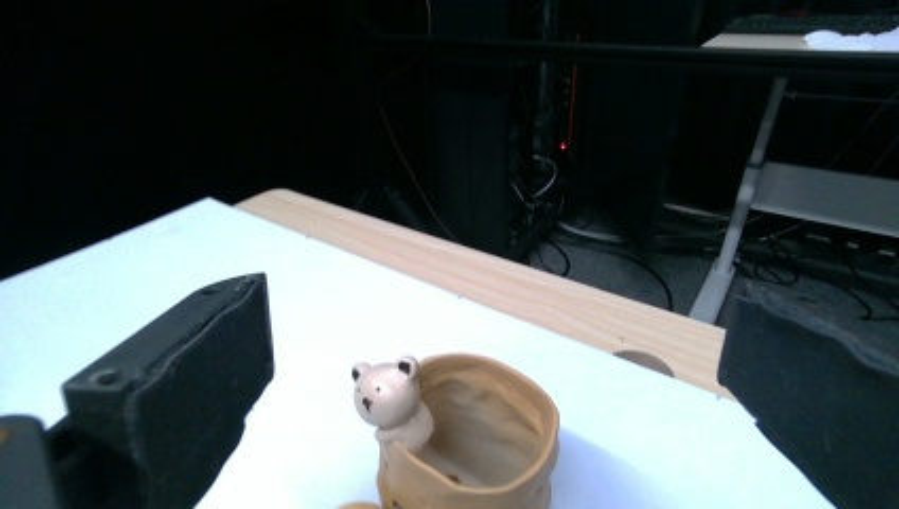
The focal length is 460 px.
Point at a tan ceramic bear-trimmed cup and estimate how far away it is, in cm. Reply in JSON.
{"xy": [467, 446], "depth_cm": 25.3}
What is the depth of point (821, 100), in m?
1.20
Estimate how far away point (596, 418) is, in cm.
27.9
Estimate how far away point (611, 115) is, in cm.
144.4
